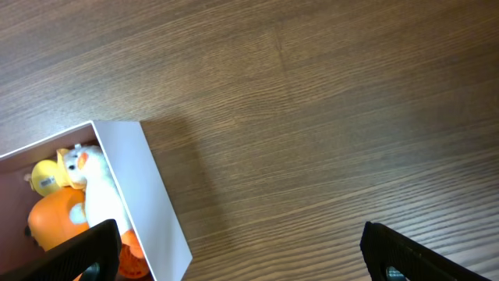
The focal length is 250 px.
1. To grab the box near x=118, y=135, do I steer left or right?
left
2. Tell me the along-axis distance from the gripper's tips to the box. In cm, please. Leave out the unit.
16.9
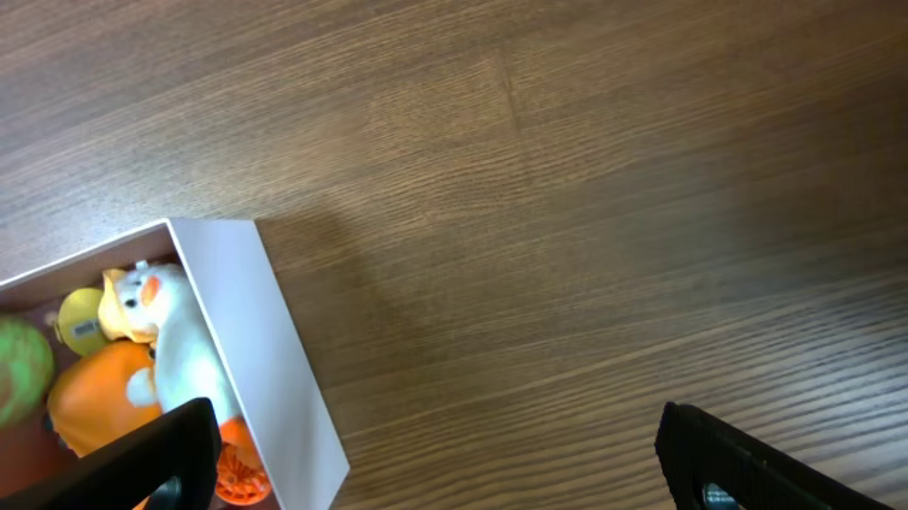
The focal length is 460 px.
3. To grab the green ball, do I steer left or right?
left
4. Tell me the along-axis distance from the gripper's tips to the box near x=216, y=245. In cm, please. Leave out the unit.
17.0
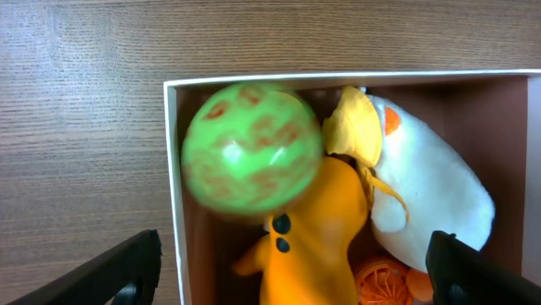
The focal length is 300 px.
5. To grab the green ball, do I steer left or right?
left
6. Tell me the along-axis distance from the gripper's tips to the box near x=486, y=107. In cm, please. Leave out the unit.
11.1
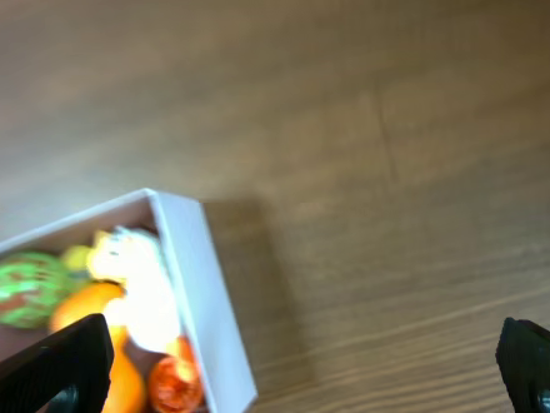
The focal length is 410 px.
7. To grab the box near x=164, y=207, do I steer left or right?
left
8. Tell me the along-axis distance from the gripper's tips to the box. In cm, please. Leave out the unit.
21.8
